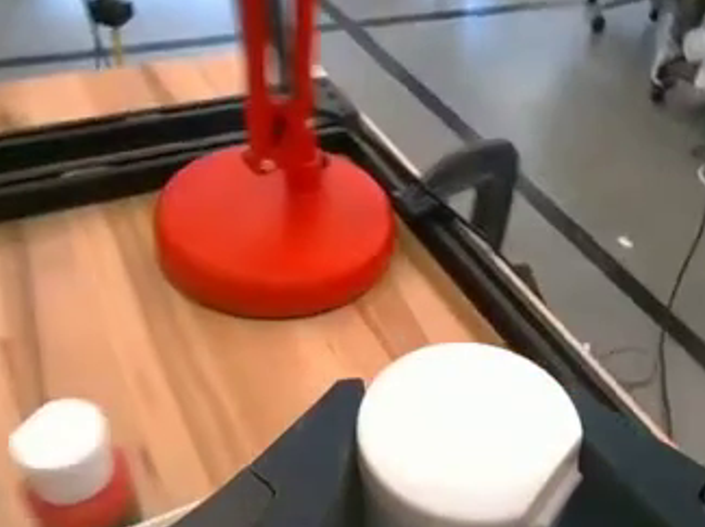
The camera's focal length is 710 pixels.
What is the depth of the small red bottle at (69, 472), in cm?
21.6
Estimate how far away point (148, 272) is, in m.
0.42
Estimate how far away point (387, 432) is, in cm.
8.3
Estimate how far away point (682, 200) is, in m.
2.11
